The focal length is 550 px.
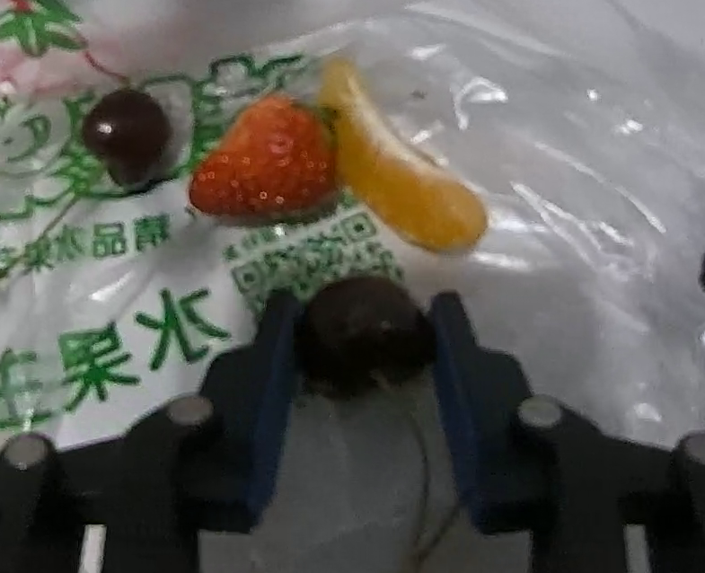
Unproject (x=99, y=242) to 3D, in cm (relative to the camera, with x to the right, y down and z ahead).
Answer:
(-7.4, -1.0, 14.8)

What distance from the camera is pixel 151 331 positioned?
138 millimetres

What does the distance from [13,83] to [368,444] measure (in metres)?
0.130

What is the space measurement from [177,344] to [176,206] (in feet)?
0.139

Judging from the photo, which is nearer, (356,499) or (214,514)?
(214,514)

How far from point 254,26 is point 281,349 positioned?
0.100m

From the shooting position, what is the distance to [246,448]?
80 mm

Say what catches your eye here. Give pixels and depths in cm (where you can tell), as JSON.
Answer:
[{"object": "strawberry", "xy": [267, 163], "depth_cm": 12.8}, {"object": "plastic bag", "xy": [590, 60]}]

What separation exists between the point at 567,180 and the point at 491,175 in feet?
0.076

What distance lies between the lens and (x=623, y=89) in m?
0.156

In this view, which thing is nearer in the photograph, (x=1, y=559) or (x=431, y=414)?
(x=1, y=559)

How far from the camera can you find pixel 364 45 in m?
0.146

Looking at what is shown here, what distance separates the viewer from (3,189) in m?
0.141

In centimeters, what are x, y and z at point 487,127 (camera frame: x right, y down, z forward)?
(3.9, -4.5, 15.2)

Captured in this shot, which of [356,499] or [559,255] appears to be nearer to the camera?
[356,499]

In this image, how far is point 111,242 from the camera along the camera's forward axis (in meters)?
0.149

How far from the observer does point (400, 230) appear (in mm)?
142

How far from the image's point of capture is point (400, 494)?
0.400 feet
